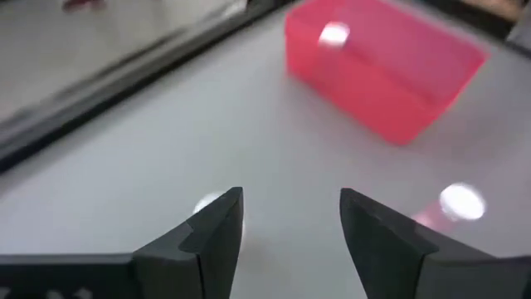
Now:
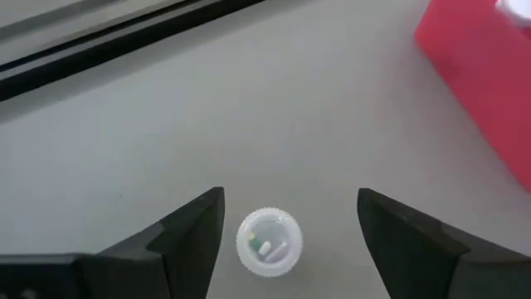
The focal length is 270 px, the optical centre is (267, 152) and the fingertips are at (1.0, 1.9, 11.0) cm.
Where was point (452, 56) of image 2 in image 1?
[315, 74]
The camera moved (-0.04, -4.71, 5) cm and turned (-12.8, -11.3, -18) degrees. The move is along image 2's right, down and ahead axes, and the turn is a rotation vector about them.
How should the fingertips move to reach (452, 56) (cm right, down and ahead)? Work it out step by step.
In image 1: (315, 74)
Lens distortion: small
Corrected for the turn = (315, 74) rotated by (12.8, 11.3, 18) degrees = (416, 27)
Shift in x = 416 - 452 = -36 px
Pixels from centre = 416 - 267 = 149 px
Depth = (focal length * move right - pixels from centre * move ahead) / shift = (270 * (-0.04) - 149 * 5) / (-36) = (-10.8 - 745) / (-36) = -755.8 / (-36) = 21.0 cm
Right of the camera: about 14.6 cm
Down from the camera: about -7.6 cm
From the fingertips = (right, down, depth) - fingertips = (14.6, -7.6, 21.0) - (1.0, 1.9, 11.0) = (13.6, -9.5, 10.0) cm
Is that point where the fingertips would close? no
